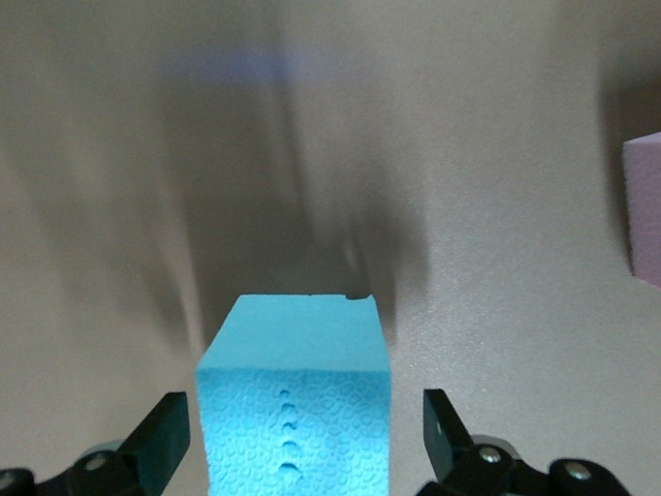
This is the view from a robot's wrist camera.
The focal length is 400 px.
**Reading the image from its top edge downward, does the dimpled blue block @ 292,376 come before the pink block @ 643,150?**
no

**If the pink block @ 643,150 were nudged toward the picture's centre line, which way would it travel, right or left?**
left

**A scanner reads this picture one horizontal line at a time, beginning with the bottom line. Which of the pink block @ 643,150 or the dimpled blue block @ 292,376 does it reach first?**
the dimpled blue block

**Want the pink block @ 643,150 closer to the image centre? Push it from which side, left or right?**
right

